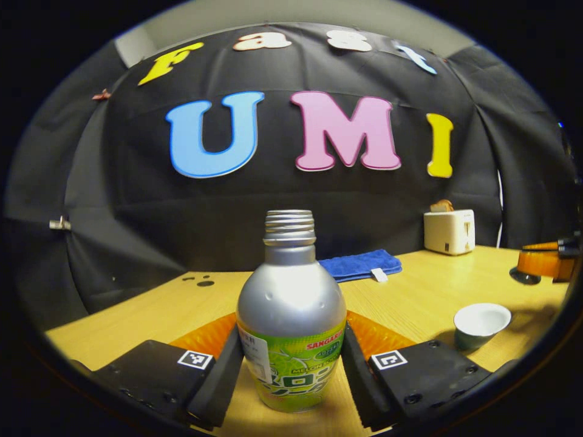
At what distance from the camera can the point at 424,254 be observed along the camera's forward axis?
0.602 meters

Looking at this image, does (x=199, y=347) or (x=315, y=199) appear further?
(x=315, y=199)

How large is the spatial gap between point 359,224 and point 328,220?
0.106 m

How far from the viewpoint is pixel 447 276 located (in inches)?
13.81

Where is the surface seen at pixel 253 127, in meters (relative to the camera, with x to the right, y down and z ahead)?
(-0.109, -0.296, 0.495)

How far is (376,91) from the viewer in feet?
1.599

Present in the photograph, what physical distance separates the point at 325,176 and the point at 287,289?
0.497 metres

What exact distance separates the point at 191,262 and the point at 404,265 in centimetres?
69.1

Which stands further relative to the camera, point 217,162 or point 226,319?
point 217,162

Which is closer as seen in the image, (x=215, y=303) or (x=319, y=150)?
(x=215, y=303)

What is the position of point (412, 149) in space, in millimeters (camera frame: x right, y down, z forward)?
(417, -277, 541)

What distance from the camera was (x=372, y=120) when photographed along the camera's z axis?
50.5 centimetres

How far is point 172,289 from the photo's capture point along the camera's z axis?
447mm

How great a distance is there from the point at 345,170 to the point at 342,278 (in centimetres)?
34.6

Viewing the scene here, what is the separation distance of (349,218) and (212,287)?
46.5cm

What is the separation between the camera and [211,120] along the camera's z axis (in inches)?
19.01

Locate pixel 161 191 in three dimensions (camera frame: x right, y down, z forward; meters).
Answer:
(-0.411, -0.099, 0.510)

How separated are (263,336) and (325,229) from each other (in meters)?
0.521

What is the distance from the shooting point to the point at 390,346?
0.073 metres

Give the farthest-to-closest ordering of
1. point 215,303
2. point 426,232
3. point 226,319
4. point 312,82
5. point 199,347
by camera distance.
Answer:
point 426,232 > point 312,82 > point 215,303 > point 226,319 > point 199,347

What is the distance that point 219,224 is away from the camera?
0.553m

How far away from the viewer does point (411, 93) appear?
498mm

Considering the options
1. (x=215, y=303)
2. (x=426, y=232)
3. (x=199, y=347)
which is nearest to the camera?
(x=199, y=347)
